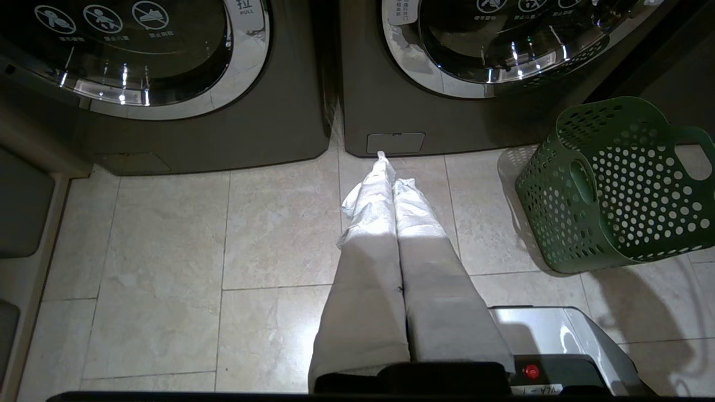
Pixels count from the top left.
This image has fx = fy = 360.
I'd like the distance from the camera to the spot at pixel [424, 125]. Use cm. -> approximately 99.7 centimetres
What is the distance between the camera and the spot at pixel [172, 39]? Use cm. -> approximately 66.9 centimetres
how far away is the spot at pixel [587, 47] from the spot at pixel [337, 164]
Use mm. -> approximately 709 millimetres
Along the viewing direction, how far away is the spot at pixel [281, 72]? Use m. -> approximately 0.779 metres
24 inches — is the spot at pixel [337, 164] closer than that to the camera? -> nope
